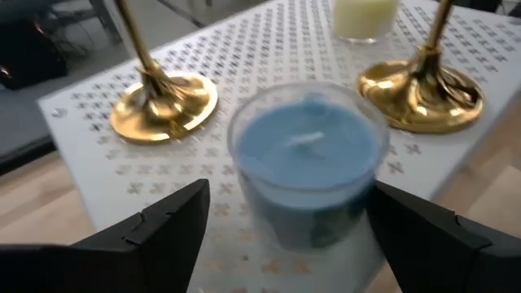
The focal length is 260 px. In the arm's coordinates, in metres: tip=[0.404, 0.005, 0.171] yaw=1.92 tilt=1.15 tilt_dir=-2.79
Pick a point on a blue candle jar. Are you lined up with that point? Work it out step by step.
Blue candle jar: at (308, 135)
Spot straight below the gripper: (287, 194)
Error right in the image ≈ 0.007 m
Error up in the image ≈ 0.007 m
Image right, in the arm's axes = (cos(yaw), sin(yaw)) = (cos(1.92), sin(1.92)) = (-0.342, 0.940)
Image up, in the arm's axes = (-sin(yaw), cos(yaw)) = (-0.940, -0.342)
Move = error right × image right + error up × image up = 0.007 × (-0.342, 0.940) + 0.007 × (-0.940, -0.342) = (-0.009, 0.004) m
Goal = tip + move = (0.404, 0.005) + (-0.009, 0.004) = (0.395, 0.009) m
Length of the move = √((-0.009)² + 0.004²) = 0.010 m
Lined up (within 0.02 m)? 0.010 < 0.02, so yes
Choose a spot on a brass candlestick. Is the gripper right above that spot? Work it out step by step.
Brass candlestick: at (427, 98)
Spot straight below the gripper: (287, 194)
Error right in the image ≈ 0.079 m
Error up in the image ≈ 0.055 m
Image right, in the arm's axes = (cos(yaw), sin(yaw)) = (cos(1.92), sin(1.92)) = (-0.342, 0.940)
Image up, in the arm's axes = (-sin(yaw), cos(yaw)) = (-0.940, -0.342)
Move = error right × image right + error up × image up = 0.079 × (-0.342, 0.940) + 0.055 × (-0.940, -0.342) = (-0.079, 0.055) m
Goal = tip + move = (0.404, 0.005) + (-0.079, 0.055) = (0.325, 0.060) m
Length of the move = √((-0.079)² + 0.055²) = 0.096 m
Lined up (within 0.02 m)? 0.096 ≥ 0.02, so no
